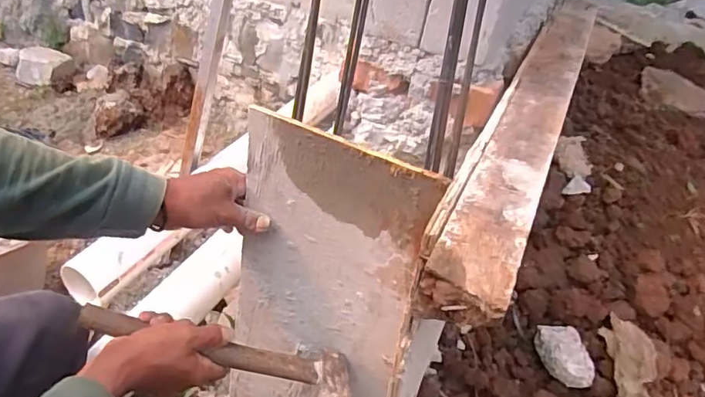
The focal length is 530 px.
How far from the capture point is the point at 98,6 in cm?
185.1

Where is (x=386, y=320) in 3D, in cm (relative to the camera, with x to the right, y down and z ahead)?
(3.1, 12.2, 54.7)

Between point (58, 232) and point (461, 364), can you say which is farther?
point (461, 364)

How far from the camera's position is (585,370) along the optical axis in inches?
26.66

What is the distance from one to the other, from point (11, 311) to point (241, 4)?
1286mm

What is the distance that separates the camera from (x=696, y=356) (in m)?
0.683

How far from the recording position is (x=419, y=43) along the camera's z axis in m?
0.619

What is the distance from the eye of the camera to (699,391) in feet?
2.190

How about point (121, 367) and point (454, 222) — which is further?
point (121, 367)

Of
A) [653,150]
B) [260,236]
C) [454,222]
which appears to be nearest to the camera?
[454,222]

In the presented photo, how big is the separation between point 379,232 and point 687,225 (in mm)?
502

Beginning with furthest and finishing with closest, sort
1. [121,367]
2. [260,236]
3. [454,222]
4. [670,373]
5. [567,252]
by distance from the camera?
[567,252] → [670,373] → [260,236] → [121,367] → [454,222]

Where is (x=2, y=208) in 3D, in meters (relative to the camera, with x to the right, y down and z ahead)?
(-0.282, 0.009, 0.399)

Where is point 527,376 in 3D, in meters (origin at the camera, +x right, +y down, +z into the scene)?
(0.220, 0.227, 0.720)

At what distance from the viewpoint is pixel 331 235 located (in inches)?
20.80

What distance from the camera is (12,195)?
0.404 metres

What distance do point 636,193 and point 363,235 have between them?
47.8 centimetres

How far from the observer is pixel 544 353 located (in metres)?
0.686

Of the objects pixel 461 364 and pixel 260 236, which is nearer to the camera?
pixel 260 236

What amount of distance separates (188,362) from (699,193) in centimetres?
74.1

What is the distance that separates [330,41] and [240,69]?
356 mm

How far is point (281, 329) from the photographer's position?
2.080 feet

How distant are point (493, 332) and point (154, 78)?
59.82 inches
